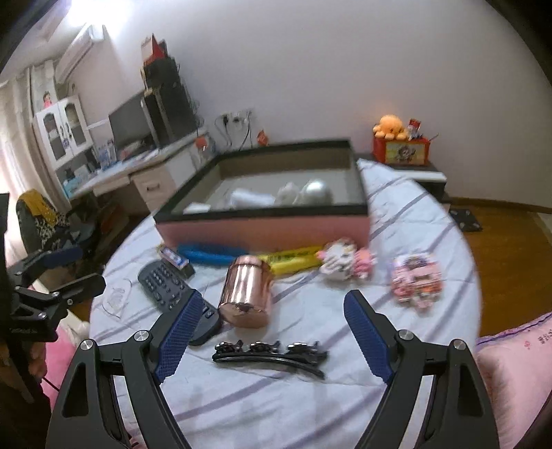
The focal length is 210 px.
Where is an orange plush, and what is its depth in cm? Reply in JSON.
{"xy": [390, 126], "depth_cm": 89.1}
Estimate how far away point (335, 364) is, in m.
0.132
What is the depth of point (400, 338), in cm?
6.5
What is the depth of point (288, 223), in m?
0.216
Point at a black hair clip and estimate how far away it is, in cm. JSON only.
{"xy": [273, 356], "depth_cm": 14.2}
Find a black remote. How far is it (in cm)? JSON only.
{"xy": [173, 290], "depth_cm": 21.3}
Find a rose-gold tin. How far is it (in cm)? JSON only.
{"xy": [247, 294], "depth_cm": 16.5}
